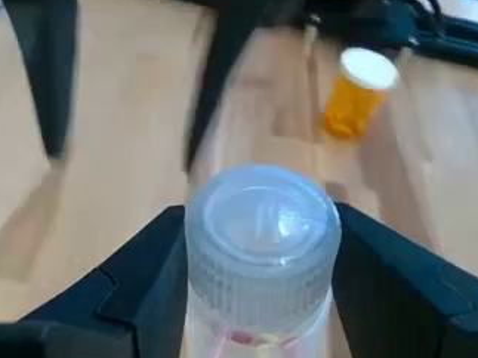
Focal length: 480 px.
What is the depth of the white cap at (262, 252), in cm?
10.3
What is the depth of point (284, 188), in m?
0.104
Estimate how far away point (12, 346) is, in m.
0.035
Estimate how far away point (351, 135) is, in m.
0.411
